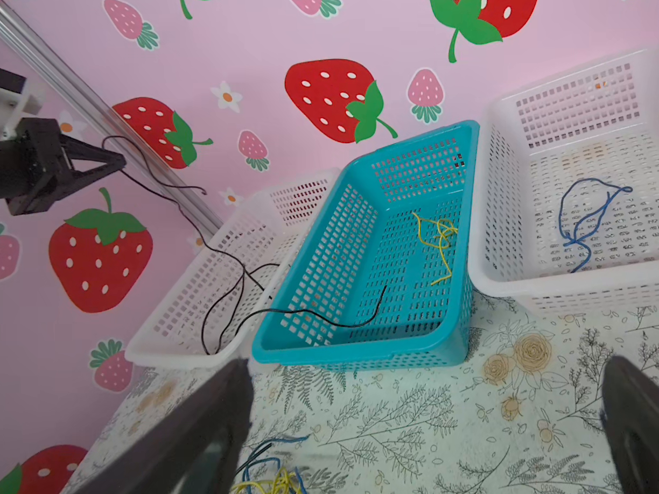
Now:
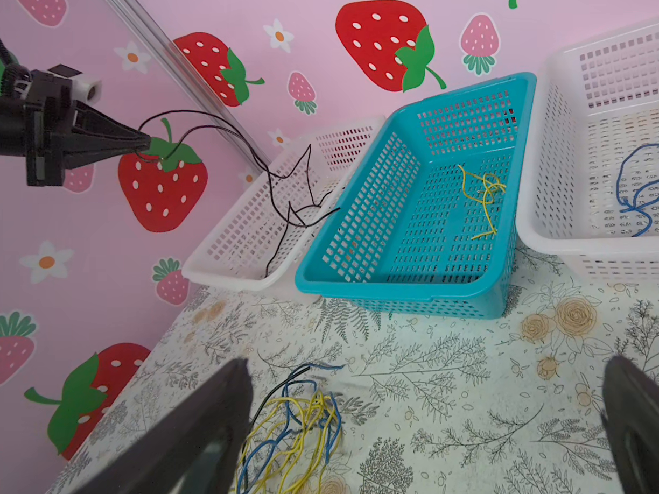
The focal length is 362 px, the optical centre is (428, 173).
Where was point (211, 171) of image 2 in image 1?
[156, 238]
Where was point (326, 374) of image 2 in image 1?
[290, 448]
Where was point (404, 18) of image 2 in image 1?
[351, 74]
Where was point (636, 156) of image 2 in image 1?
[574, 191]
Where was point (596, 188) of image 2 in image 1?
[541, 223]
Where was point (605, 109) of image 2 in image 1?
[543, 148]
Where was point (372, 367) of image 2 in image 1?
[338, 433]
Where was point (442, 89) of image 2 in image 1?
[394, 138]
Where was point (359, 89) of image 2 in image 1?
[312, 143]
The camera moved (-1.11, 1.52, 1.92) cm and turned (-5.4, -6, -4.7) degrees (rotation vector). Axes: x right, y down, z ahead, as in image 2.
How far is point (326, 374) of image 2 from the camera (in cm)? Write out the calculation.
In image 1: (290, 448)
Lens distortion: small, but non-square pixels can throw off triangulation
Depth by eye ≈ 44.4 cm
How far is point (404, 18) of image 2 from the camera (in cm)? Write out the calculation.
In image 1: (351, 74)
Lens distortion: small, but non-square pixels can throw off triangulation
Depth by eye ≈ 61.7 cm
